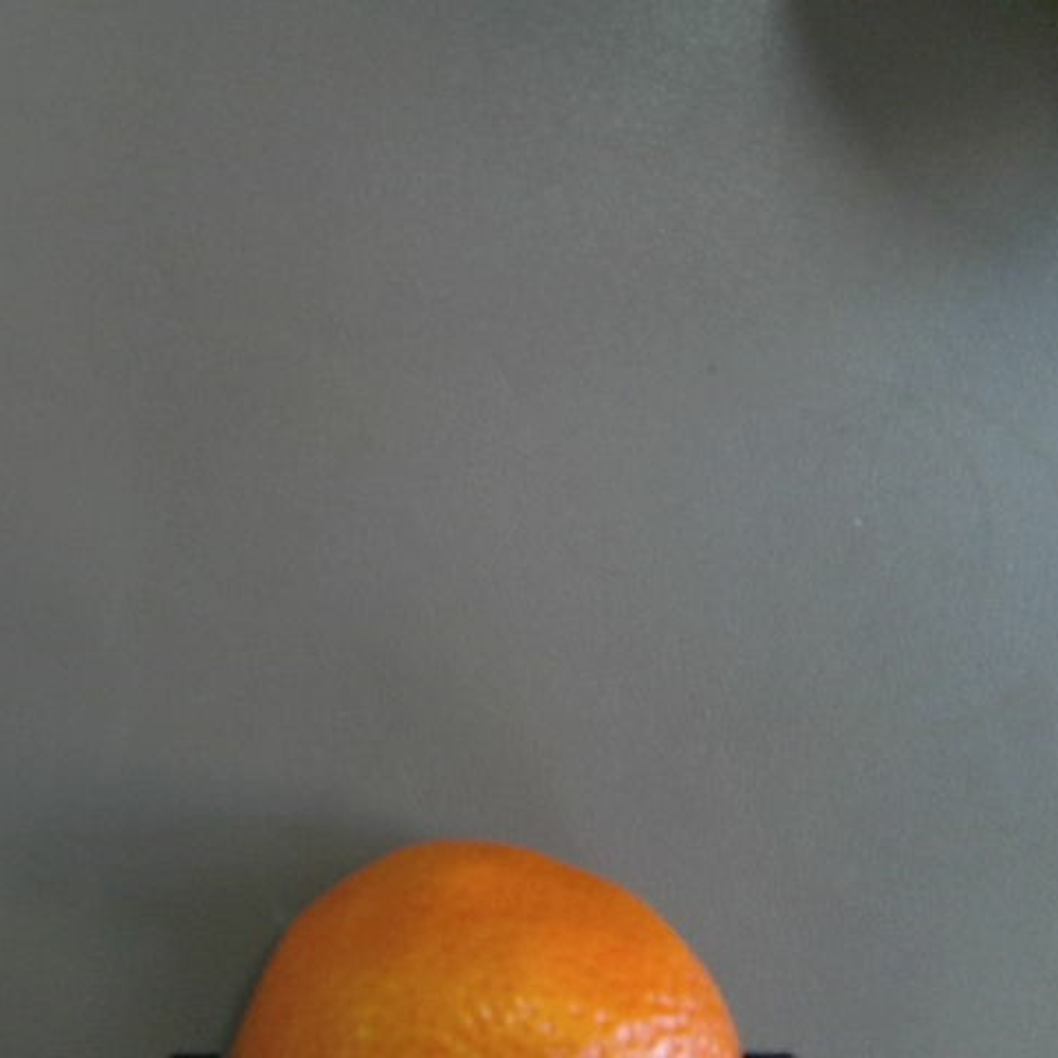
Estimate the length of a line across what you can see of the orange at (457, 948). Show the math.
Real size ≈ 5.8 cm
Edge pixels: (276, 948), (688, 948)
Apparent size = 688 − 276 = 412 px
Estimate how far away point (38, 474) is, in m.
0.174
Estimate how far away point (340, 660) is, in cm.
17.3
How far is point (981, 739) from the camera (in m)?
0.172
